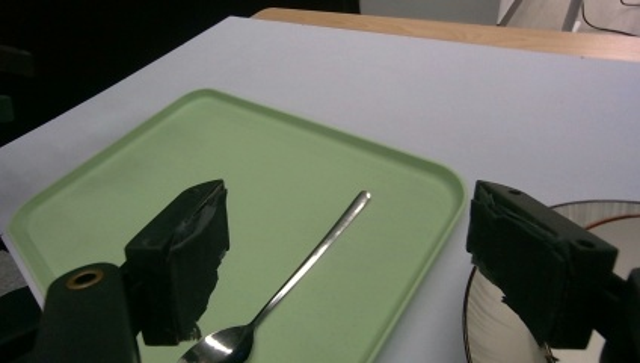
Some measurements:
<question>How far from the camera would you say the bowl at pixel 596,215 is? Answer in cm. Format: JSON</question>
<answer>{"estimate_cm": 19.8}</answer>
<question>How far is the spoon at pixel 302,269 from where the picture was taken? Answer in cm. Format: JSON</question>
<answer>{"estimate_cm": 24.3}</answer>
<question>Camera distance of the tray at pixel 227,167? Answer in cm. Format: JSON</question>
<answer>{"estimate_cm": 34.0}</answer>
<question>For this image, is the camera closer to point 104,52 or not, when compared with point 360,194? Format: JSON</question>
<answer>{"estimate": false}</answer>
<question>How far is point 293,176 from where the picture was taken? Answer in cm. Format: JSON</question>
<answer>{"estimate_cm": 31.1}</answer>
